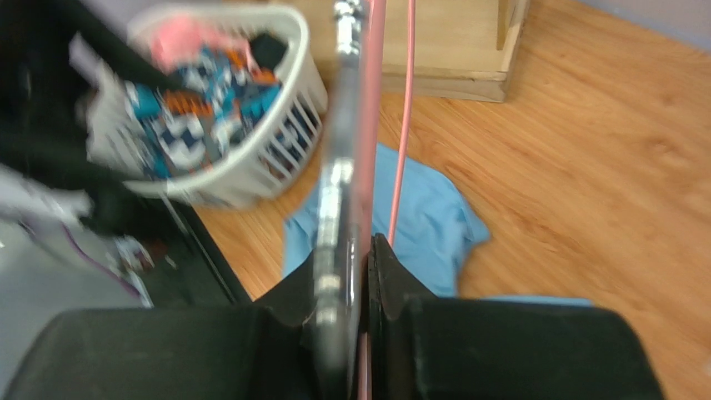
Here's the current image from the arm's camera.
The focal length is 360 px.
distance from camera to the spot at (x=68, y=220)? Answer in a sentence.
Judging by eye, the spot at (x=68, y=220) is 52.8 centimetres from the camera.

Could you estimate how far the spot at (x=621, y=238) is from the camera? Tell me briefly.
The camera depth at the spot at (x=621, y=238) is 43.4 centimetres.

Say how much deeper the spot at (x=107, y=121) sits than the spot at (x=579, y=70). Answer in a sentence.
Seen from the camera, the spot at (x=107, y=121) lies further off than the spot at (x=579, y=70) by about 9.8 centimetres.

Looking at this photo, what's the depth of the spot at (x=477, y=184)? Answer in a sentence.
The camera is separated from the spot at (x=477, y=184) by 51.5 centimetres.

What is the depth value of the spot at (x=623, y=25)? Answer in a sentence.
In camera coordinates, the spot at (x=623, y=25) has a depth of 53.4 centimetres.

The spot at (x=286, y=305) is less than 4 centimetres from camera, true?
Nope

